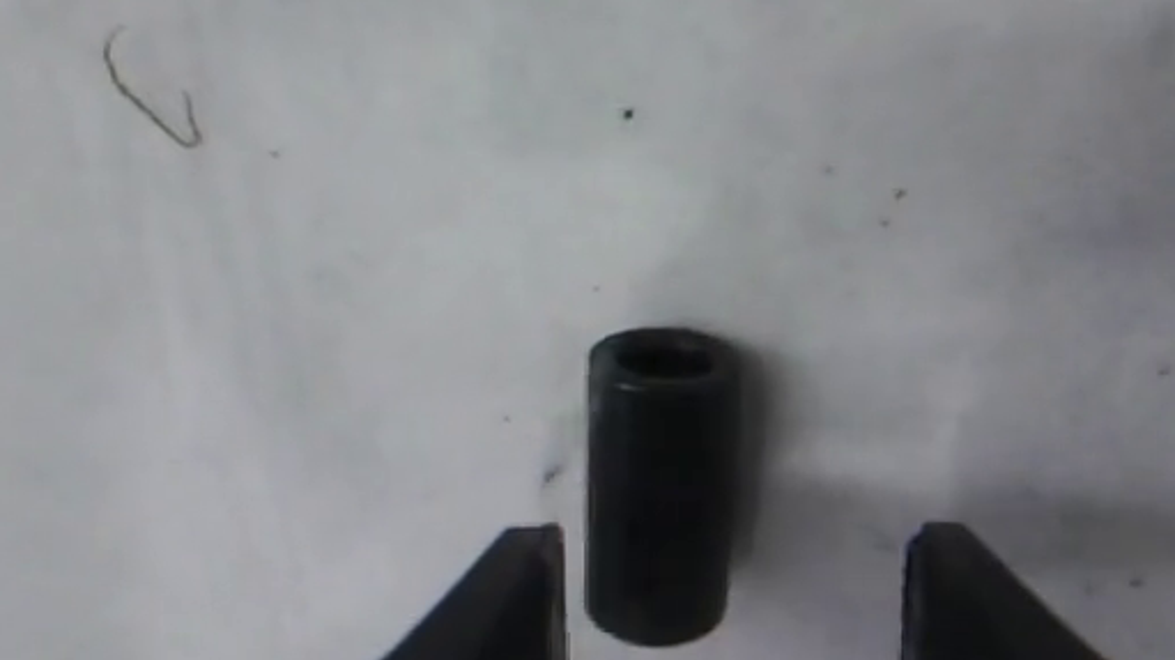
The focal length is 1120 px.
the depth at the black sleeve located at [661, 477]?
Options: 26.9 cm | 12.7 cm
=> 12.7 cm
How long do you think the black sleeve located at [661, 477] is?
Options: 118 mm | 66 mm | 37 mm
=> 37 mm
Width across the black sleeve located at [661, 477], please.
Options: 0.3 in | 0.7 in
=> 0.7 in
